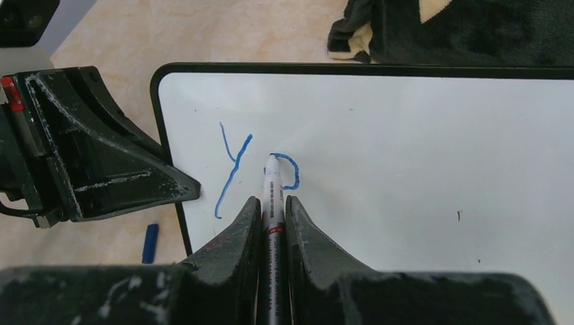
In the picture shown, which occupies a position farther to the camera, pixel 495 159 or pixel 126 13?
pixel 126 13

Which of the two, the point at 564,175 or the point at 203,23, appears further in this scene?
the point at 203,23

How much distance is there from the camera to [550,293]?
210mm

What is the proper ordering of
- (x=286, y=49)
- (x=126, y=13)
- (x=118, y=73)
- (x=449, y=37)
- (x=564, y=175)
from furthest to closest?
(x=126, y=13) → (x=118, y=73) → (x=286, y=49) → (x=449, y=37) → (x=564, y=175)

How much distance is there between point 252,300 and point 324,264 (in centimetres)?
2.1

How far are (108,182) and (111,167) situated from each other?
1.0 cm

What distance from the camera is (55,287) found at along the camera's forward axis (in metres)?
0.033

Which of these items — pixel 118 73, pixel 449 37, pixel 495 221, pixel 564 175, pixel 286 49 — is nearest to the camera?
pixel 564 175

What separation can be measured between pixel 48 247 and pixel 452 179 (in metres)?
0.432

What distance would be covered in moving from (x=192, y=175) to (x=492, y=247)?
0.203 m

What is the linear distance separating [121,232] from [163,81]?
0.240m

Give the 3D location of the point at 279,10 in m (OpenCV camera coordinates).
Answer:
(-0.011, -0.226, 0.482)

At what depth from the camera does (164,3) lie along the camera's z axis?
0.543 metres

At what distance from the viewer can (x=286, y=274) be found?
0.096 metres

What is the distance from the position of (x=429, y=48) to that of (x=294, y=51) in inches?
7.29

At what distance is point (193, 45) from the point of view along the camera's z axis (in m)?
0.484

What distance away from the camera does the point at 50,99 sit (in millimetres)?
197

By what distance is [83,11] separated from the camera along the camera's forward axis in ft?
1.958

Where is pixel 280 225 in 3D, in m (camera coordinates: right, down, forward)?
(-0.002, 0.022, 0.117)

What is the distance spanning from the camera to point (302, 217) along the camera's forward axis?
0.374 feet

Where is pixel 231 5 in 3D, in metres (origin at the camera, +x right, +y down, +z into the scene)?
(-0.086, -0.245, 0.507)

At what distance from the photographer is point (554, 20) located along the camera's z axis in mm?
235

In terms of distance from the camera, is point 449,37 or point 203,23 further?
point 203,23
